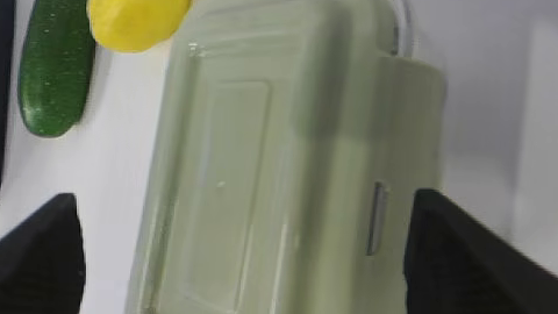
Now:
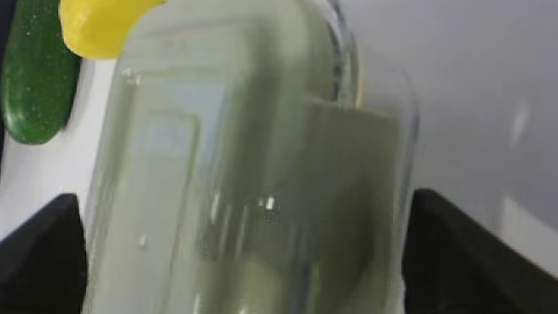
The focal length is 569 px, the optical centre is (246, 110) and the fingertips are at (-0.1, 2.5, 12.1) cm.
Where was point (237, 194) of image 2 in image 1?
[318, 134]
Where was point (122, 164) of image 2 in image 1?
[192, 128]
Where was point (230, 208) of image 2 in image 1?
[312, 146]
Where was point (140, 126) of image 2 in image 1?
[208, 93]
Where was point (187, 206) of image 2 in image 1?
[266, 151]
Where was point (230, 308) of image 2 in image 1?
[317, 225]
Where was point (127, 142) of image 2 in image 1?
[196, 109]
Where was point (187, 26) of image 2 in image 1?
[255, 5]
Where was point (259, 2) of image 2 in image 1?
out of view
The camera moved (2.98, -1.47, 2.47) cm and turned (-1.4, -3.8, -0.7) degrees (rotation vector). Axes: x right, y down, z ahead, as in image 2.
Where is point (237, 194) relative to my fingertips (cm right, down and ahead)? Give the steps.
Match in image 1: (318, 134)
Lens distortion: small
With the camera's turn undone = (318, 134) rotated by (1.4, 3.8, 0.7) degrees = (356, 121)
Disparity in x = 356 − 237 = 119 px
Pixels from centre = 356 − 246 = 110 px
Depth = (focal length × move right − pixels from centre × move ahead) / disparity = (569 × 2.98 − 110 × 2.47) / 119 = (1695.62 − 271.7) / 119 = 1423.92 / 119 = 12.0 cm
Right of the camera = (x − centre x) × depth / focal length = (237 − 246) × 12.0 / 569 = -0.2 cm
Down from the camera = (y − centre y) × depth / focal length = (194 − 110) × 12.0 / 569 = 1.8 cm
From the fingertips = (right, down, depth) − fingertips = (-0.2, 1.8, 12.0) − (-0.1, 2.5, 12.1) = (-0.1, -0.7, -0.1) cm
Between the fingers? yes
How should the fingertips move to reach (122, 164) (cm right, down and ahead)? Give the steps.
Match in image 1: (192, 128)
Lens distortion: small
With the camera's turn undone = (192, 128) rotated by (1.4, 3.8, 0.7) degrees = (230, 114)
Disparity in x = 230 − 122 = 108 px
Pixels from centre = 230 − 246 = -16 px
Depth = (focal length × move right − pixels from centre × move ahead) / disparity = (569 × 2.98 − (-16) × 2.47) / 108 = (1695.62 − (-39.52)) / 108 = 1735.14 / 108 = 16.1 cm
Right of the camera = (x − centre x) × depth / focal length = (122 − 246) × 16.1 / 569 = -3.5 cm
Down from the camera = (y − centre y) × depth / focal length = (164 − 110) × 16.1 / 569 = 1.5 cm
From the fingertips = (right, down, depth) − fingertips = (-3.5, 1.5, 16.1) − (-0.1, 2.5, 12.1) = (-3.4, -1.0, 4.0) cm
Between the fingers? no
